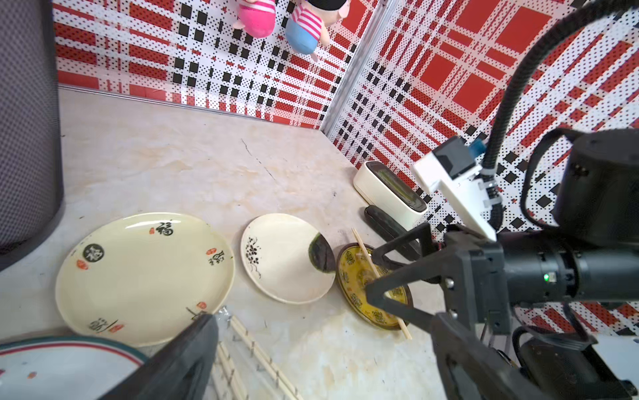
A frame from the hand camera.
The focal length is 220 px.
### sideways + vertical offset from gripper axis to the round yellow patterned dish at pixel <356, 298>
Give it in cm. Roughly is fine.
right: 5 cm, then down: 20 cm

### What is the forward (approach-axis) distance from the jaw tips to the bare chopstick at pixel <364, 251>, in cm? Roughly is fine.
27 cm

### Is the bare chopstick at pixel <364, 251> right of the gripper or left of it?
right

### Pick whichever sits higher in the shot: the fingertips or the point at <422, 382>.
the fingertips

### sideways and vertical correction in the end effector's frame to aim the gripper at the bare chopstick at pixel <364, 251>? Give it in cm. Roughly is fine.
right: 8 cm, then down: 18 cm

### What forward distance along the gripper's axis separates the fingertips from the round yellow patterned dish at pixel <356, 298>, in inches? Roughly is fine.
7 in

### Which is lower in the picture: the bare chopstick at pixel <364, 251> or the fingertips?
the fingertips

